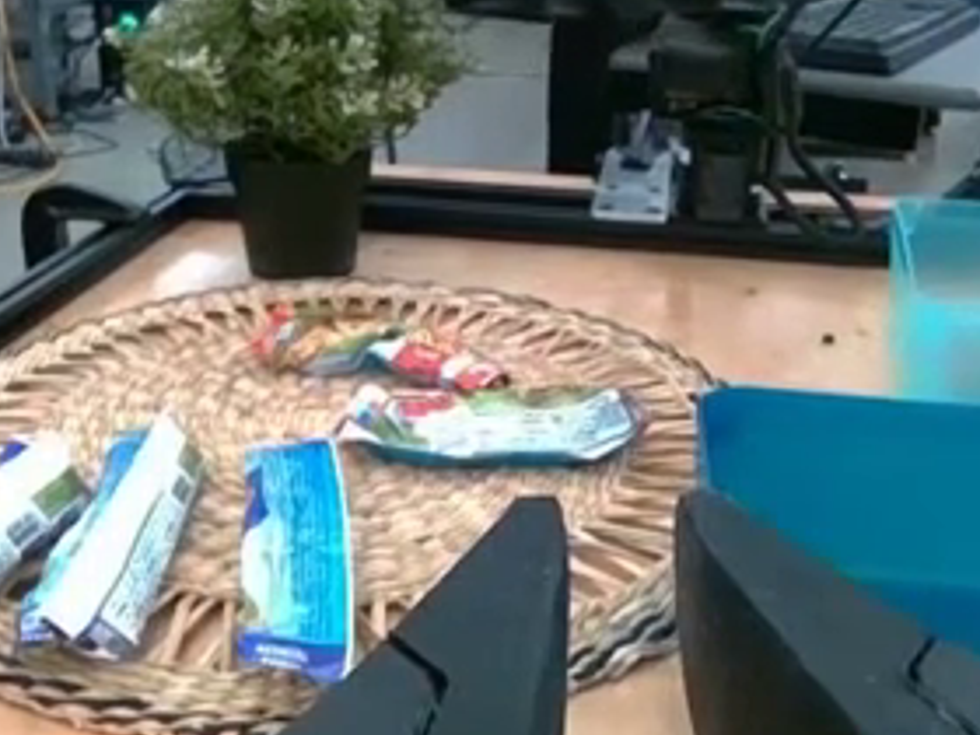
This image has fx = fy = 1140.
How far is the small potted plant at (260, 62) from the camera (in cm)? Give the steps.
Real size ≈ 13.8 cm
Opposite edges: (160, 6), (392, 136)
Size in pixels = √((392 - 160)² + (136 - 6)²) = 266 px
Depth = focal length × real size / size in pixels = 1140 × 13.8 / 266 = 59.1 cm
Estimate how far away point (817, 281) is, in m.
0.708
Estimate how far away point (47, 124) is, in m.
4.171
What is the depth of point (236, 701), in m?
0.335
